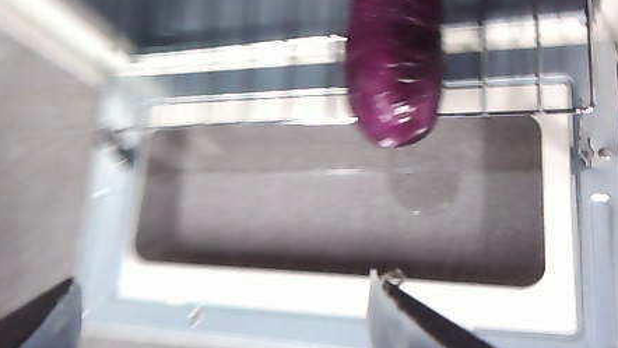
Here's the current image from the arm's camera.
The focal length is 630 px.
Relative to the end effector, the eggplant falls on the right.
The remaining forward travel before the fingers are even with the eggplant is 6 in.
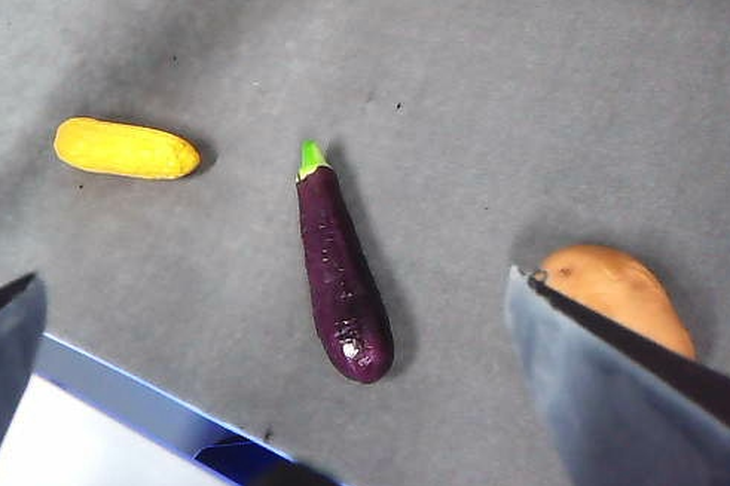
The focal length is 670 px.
Relative to the end effector, the sweet potato seen at column 616, row 293 falls on the right.
The remaining forward travel before the fingers are even with the sweet potato seen at column 616, row 293 is 7 in.
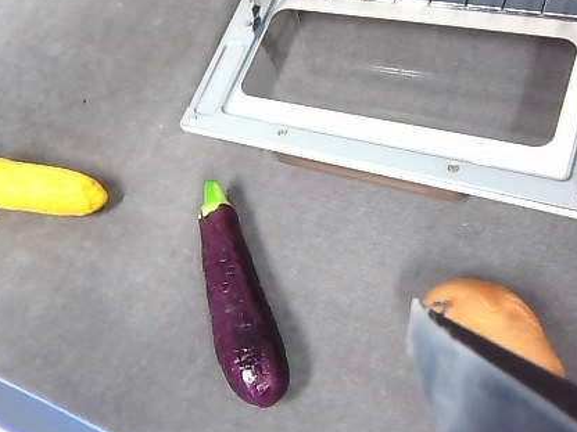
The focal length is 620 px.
Relative to the end effector, the eggplant falls on the right.
The remaining forward travel before the fingers are even with the eggplant is 10 in.
